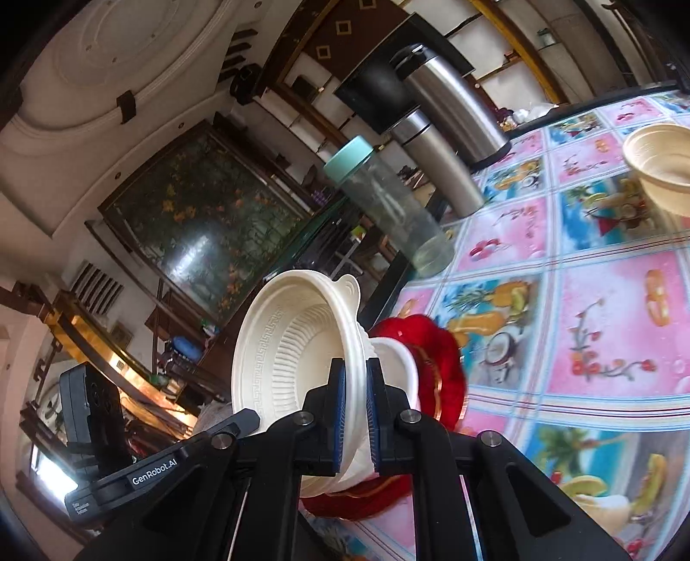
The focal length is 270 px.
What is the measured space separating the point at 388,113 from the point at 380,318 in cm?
250.8

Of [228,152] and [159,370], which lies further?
[228,152]

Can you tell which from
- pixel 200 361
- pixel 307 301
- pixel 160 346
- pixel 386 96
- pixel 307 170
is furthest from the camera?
pixel 307 170

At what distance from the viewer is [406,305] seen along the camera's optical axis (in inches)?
14.18

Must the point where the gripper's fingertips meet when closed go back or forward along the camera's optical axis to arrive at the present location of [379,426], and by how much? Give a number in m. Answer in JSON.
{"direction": "back", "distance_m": 0.053}

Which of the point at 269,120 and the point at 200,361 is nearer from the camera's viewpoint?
the point at 200,361

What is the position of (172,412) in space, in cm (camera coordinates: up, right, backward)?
(-119.1, -185.6, -209.2)

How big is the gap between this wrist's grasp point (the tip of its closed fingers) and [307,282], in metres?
0.06

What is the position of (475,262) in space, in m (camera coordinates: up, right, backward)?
(0.044, 0.156, -0.311)

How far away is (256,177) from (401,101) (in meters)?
2.10

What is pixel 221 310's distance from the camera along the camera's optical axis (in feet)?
8.99

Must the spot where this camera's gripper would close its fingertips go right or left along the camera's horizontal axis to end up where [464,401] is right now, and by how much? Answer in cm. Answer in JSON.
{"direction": "right", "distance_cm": 7.0}

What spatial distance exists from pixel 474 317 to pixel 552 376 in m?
0.12

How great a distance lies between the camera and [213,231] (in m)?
2.76

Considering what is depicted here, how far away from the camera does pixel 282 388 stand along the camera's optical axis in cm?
20.8

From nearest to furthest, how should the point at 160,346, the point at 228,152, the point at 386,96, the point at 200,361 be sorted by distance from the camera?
the point at 386,96
the point at 200,361
the point at 160,346
the point at 228,152

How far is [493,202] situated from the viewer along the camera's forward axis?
1.197 feet

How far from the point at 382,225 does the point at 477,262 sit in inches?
5.22

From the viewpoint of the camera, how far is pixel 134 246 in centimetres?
216.1

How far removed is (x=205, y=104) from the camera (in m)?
2.36

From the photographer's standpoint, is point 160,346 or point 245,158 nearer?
point 160,346

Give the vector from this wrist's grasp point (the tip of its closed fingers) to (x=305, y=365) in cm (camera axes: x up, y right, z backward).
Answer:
(-2.0, -3.9, -8.1)

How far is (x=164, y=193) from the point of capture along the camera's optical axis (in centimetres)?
239.7

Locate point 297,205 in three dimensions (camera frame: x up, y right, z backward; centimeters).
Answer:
(125.2, -74.3, -342.4)

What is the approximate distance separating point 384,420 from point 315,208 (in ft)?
12.07

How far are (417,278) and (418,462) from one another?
34.5 cm

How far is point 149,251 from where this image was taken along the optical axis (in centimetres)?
230.5
